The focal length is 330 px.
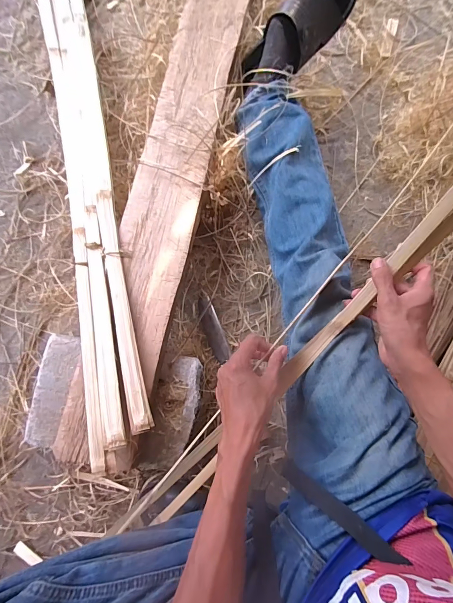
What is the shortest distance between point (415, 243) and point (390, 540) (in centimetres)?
35.5

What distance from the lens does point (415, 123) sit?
2.140ft

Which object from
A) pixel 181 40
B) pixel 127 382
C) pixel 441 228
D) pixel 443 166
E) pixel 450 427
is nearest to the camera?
pixel 450 427

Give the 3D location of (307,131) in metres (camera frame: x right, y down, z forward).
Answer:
(0.152, -0.300, 0.640)

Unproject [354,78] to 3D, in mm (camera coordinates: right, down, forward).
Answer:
(280, -466, 762)

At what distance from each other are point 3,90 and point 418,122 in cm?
87.2

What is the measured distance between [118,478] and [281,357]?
1.395 feet

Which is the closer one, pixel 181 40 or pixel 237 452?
pixel 237 452

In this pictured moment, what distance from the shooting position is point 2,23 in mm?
828

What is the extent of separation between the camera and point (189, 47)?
696 millimetres

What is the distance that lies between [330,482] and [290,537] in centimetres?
8.7

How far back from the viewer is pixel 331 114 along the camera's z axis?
2.457ft

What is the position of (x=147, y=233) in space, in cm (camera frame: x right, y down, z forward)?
(-13.2, -10.9, 59.8)

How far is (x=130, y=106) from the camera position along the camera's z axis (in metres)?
0.722

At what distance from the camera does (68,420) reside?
0.502 metres

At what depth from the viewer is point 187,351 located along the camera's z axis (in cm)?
64.6

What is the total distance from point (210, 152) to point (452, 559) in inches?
27.00

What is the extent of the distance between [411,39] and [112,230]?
75.8 centimetres

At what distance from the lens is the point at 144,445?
0.525 meters

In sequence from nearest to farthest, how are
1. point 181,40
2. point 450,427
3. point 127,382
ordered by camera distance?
point 450,427
point 127,382
point 181,40

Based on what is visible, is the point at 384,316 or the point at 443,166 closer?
the point at 384,316

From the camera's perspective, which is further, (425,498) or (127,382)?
(127,382)

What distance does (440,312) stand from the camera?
1.983ft
